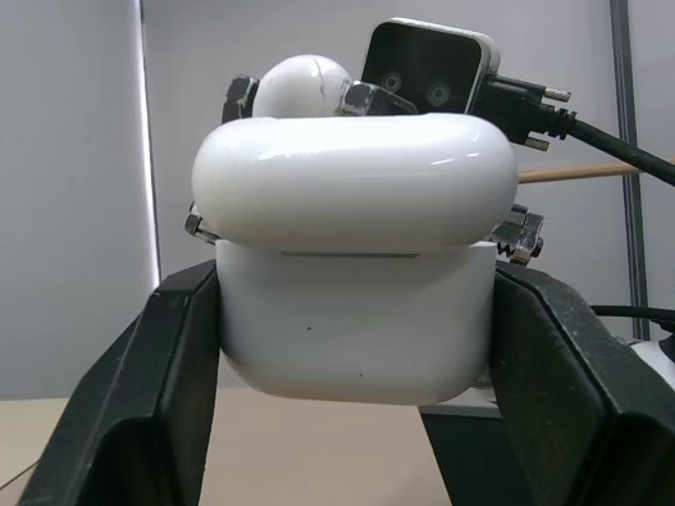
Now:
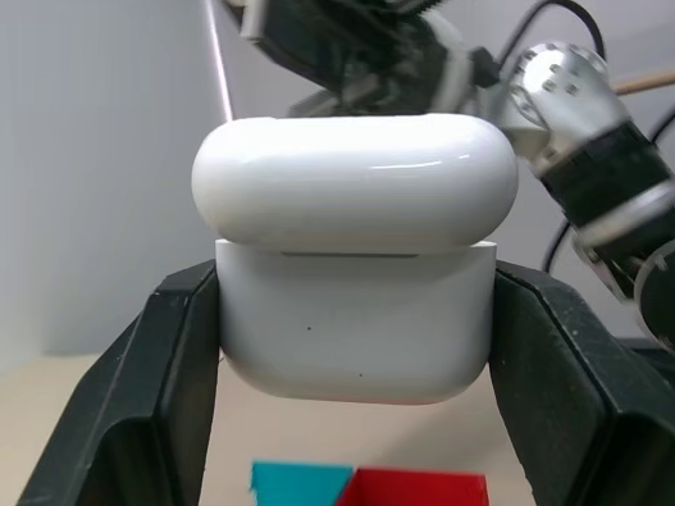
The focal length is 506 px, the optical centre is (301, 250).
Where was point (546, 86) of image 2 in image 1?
hidden
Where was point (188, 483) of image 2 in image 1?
on the gripper
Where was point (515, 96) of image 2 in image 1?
hidden
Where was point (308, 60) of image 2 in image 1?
hidden
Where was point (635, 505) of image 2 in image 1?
on the gripper
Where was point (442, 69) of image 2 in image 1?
hidden
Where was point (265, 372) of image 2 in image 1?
on the gripper
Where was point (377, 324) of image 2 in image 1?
moved
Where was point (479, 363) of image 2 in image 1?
on the gripper
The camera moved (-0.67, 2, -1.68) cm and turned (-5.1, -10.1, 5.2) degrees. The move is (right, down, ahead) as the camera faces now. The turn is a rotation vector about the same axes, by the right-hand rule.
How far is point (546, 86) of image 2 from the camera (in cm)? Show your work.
Match in image 1: hidden, so can't triangulate
Depth ~ 27.6 cm
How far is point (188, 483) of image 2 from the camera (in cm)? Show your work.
Match in image 1: it moves with the camera, so can't triangulate
Depth ~ 7.0 cm
